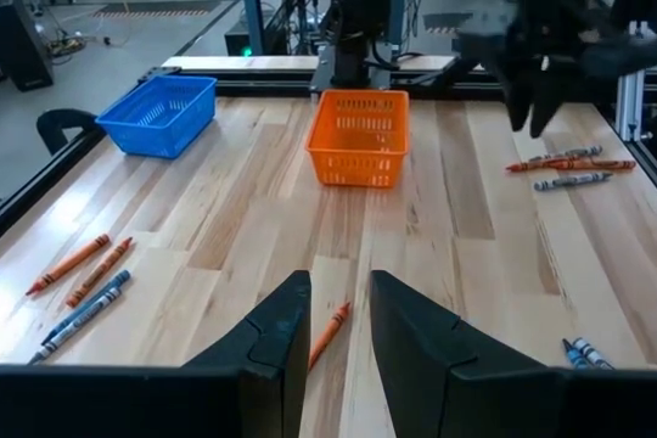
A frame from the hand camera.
Where is the orange basket at column 358, row 138 relative to the blue basket at column 150, row 108 in the image, left or right?
right
Is the orange basket at column 358, row 138 to the right of the orange crayon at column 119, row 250 or to the left of it, in the image?
right
What is the depth of the orange crayon relative to the blue basket at column 150, row 108, as seen from the camera: farther or closer?
closer
Quick check: is the blue basket at column 150, row 108 more than 80 mm wide? Write 1 for yes and 0 for no.
1
In the image, to move the orange crayon to the blue basket at column 150, row 108, is the direction down or up?
up
